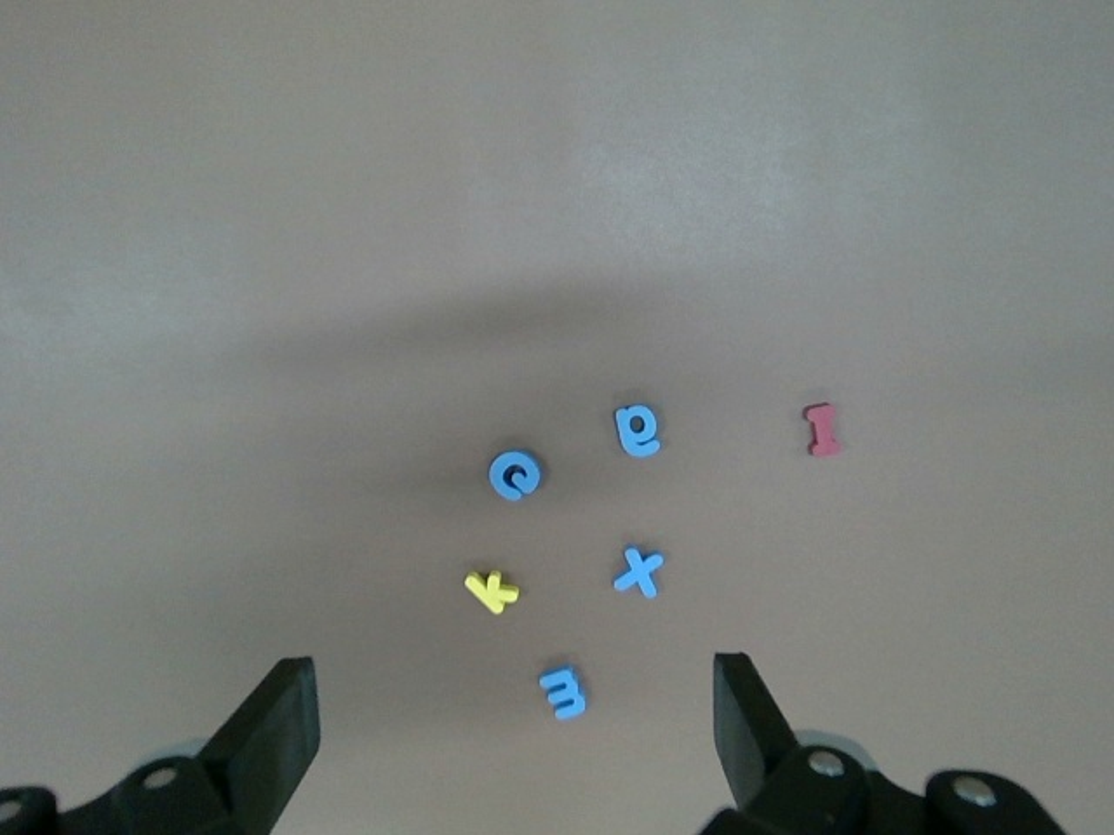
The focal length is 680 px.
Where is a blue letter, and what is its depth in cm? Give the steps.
Position in the image: (516, 474)
Opposite edges: (489, 475), (540, 475)
Apparent size = 540 - 489 = 51 px
Physical size: about 3.3 cm
Depth = focal length * physical size / apparent size = 680 * 3.3 / 51 = 44.0 cm
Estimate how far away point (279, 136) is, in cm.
39.7
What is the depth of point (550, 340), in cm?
41.7
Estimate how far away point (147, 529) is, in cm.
46.6
